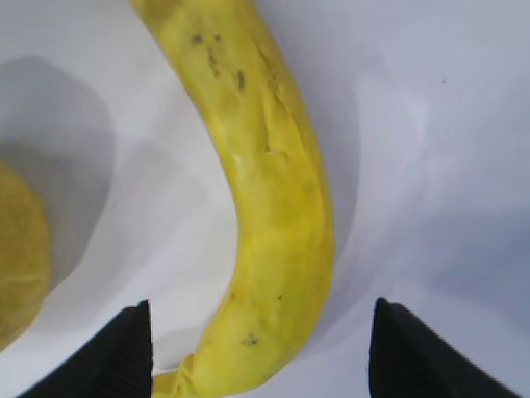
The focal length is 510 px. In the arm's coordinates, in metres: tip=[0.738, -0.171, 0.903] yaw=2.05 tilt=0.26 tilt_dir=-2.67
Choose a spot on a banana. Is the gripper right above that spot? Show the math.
Banana: pixel (223, 52)
Where the gripper would land: (256, 290)
Offset right in the image ≈ -0.010 m
Offset up in the image ≈ 0.073 m
Image right, in the arm's axes = (cos(yaw), sin(yaw)) = (cos(2.05), sin(2.05)) = (-0.461, 0.887)
Image up, in the arm's axes = (-sin(yaw), cos(yaw)) = (-0.887, -0.461)
Move = offset right * image right + offset up * image up = -0.010 * (-0.461, 0.887) + 0.073 * (-0.887, -0.461) = (-0.060, -0.043) m
Target = tip + move = (0.738, -0.171) + (-0.060, -0.043) = (0.678, -0.214) m
Distance to move = sqrt((-0.060)^2 + (-0.043)^2) = 0.074 m
Lined up (within 0.02 m)? 0.074 >= 0.02, so no
